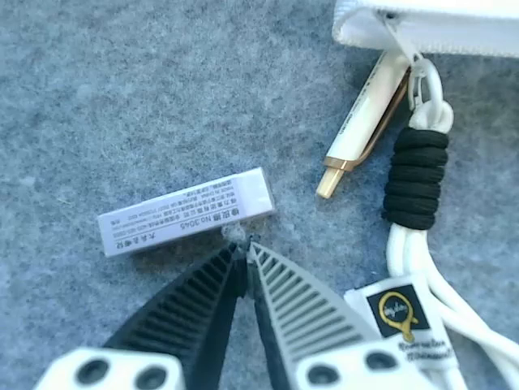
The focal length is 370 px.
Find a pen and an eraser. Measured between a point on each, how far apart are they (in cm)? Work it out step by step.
Pen: at (365, 131), depth: about 12.6 cm
Eraser: at (187, 211), depth: about 12.3 cm
Gap across the image: about 6.6 cm
Depth gap = 12.6 - 12.3 = 0.3 cm
Distance = sqrt(gap across the image^2 + depth gap^2) = sqrt(6.6^2 + 0.3^2) = 6.6 cm
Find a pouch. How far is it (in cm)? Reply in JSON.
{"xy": [430, 28], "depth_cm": 10.8}
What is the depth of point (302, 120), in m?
0.14
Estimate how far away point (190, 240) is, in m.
0.14
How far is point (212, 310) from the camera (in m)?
0.10
